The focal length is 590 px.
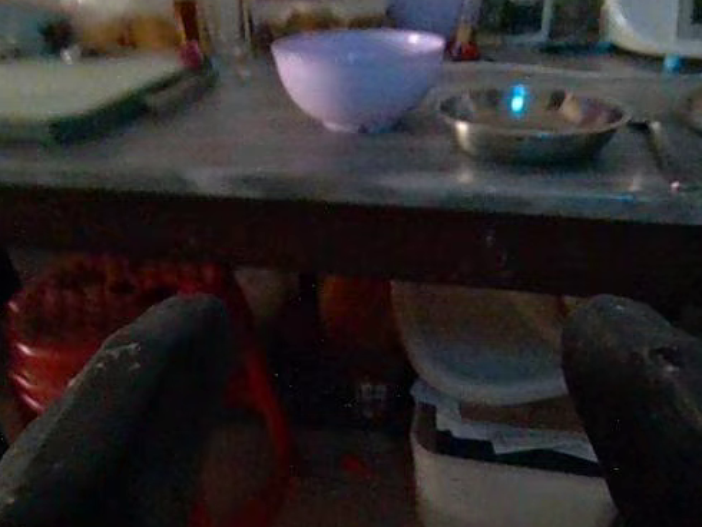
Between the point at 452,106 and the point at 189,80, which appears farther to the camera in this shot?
the point at 189,80

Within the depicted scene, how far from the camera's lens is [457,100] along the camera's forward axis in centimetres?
45.3

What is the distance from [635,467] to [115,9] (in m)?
0.78

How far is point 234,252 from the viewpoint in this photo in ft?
1.42

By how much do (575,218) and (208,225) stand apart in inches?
9.83

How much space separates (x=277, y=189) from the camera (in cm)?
39.5

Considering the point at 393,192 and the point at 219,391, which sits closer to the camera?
the point at 219,391

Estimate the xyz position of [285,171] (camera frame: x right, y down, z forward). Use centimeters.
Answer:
(-4.4, -6.2, 39.7)

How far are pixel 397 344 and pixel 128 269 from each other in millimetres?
421

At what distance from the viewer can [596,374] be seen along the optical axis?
3.45 inches

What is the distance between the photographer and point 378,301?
36.48 inches

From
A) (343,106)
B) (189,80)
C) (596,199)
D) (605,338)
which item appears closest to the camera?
(605,338)

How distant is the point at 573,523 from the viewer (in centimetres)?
79.1

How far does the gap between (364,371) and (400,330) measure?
134mm

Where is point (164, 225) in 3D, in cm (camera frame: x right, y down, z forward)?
(-13.7, -2.8, 43.1)

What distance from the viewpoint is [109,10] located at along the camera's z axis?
0.70 m

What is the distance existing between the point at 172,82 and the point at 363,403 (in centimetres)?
62.5

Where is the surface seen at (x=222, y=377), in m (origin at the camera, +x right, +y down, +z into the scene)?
(-0.021, 0.019, 0.096)

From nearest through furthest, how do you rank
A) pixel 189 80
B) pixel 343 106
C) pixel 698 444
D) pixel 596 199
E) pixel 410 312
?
pixel 698 444
pixel 596 199
pixel 343 106
pixel 189 80
pixel 410 312

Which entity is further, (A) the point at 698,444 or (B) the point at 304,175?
(B) the point at 304,175

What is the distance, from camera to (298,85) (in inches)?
17.41

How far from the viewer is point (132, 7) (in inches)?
27.90

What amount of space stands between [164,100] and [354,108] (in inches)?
7.71
